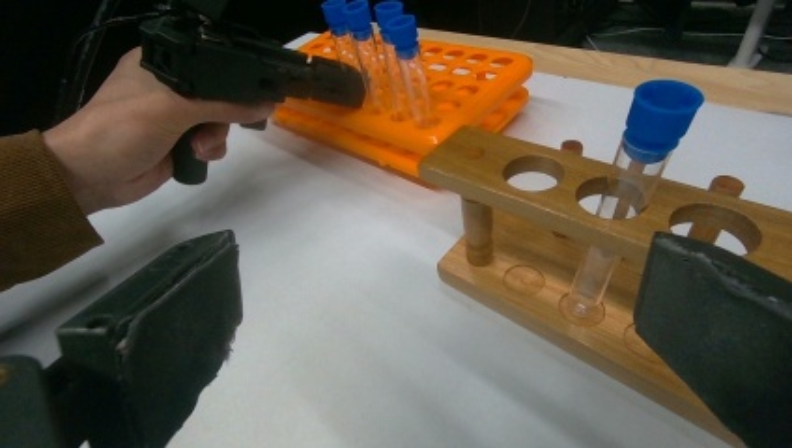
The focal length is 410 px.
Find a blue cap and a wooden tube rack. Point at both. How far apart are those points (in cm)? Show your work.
Blue cap: at (667, 99), depth ~ 11.1 cm
Wooden tube rack: at (510, 264), depth ~ 21.6 cm
Difference in the image plane ~ 5.7 cm
Depth difference = 21.6 - 11.1 = 10.5 cm
Distance = sqrt(difference in the image plane**2 + depth difference**2) = sqrt(5.7**2 + 10.5**2) = 11.9 cm
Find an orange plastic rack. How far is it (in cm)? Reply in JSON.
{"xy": [477, 77], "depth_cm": 30.4}
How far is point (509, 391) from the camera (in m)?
0.185
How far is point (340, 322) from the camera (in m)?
0.231
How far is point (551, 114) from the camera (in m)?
0.328
